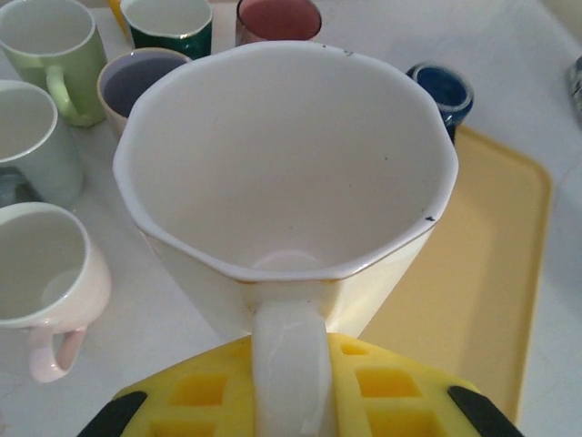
From the camera's viewpoint, the farther of point 501,267 and point 523,95 is point 523,95.
The range from the camera to point 335,218 is 15.5 centimetres.
Along the depth axis, point 436,275 lies beyond point 25,417 by 11.2 centimetres.
Point 328,63 sits 11.3 centimetres from the camera.
The camera's distance to point 45,122 comes out to 28.8 centimetres.
The real-world distance between point 328,63 and point 501,267 is approximately 37.8 centimetres.
